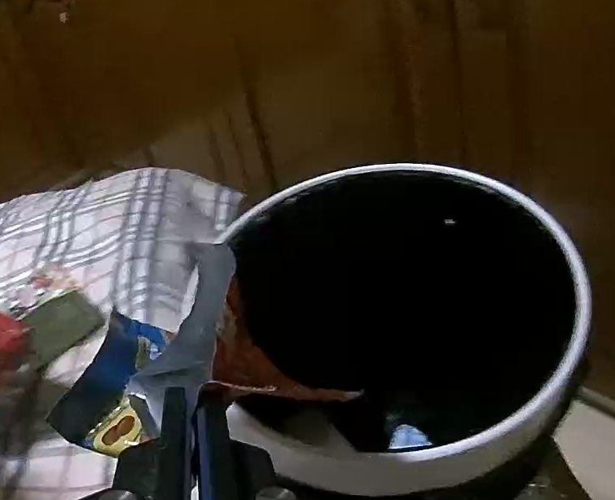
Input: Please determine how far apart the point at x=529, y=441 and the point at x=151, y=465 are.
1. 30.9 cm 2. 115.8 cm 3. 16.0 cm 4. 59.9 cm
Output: 3. 16.0 cm
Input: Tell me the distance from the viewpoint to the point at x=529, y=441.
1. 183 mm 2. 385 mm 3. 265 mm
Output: 1. 183 mm
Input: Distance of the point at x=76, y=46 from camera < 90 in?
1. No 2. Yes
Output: 2. Yes
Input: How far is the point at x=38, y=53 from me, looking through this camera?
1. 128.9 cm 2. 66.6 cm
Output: 1. 128.9 cm
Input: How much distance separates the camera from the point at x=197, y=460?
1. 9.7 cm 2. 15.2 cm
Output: 1. 9.7 cm
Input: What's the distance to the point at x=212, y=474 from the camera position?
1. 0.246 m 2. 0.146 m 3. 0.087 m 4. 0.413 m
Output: 3. 0.087 m
